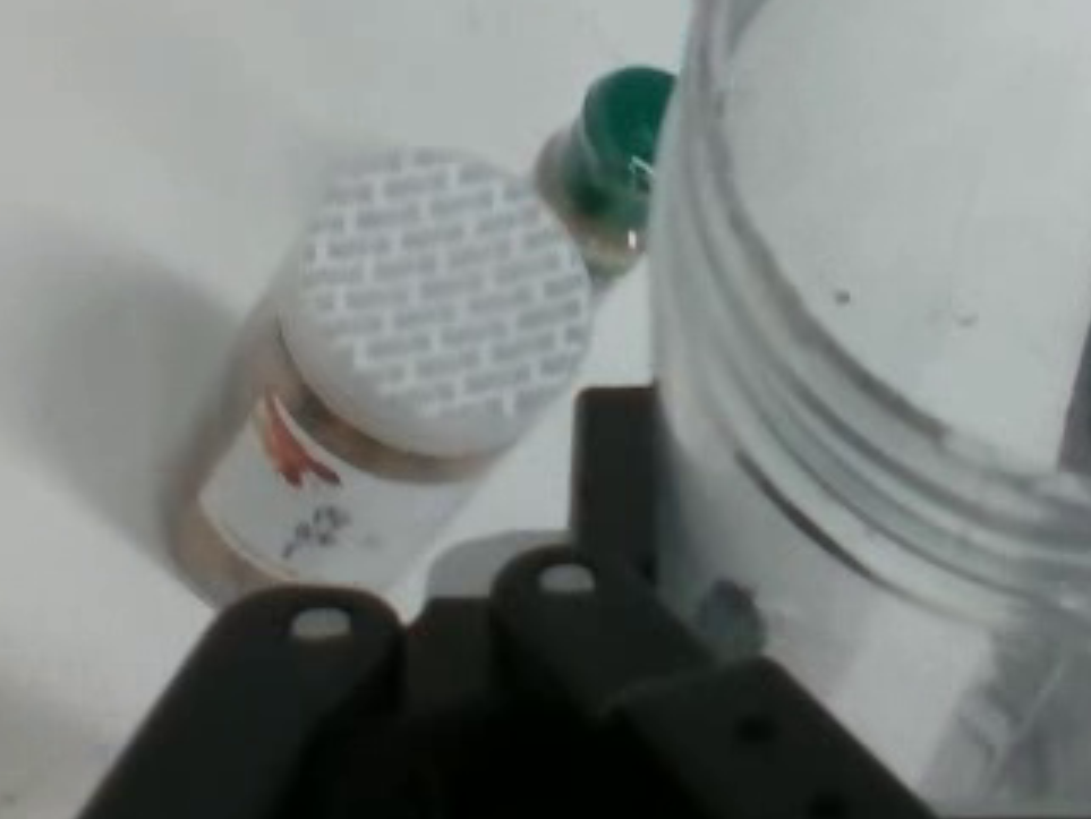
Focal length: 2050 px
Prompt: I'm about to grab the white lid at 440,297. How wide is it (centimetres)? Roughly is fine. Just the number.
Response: 6

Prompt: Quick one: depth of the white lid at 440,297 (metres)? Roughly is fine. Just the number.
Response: 0.42

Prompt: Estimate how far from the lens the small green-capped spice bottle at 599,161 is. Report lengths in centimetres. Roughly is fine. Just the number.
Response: 48

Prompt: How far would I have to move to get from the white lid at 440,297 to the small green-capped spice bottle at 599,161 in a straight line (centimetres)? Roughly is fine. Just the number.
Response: 8

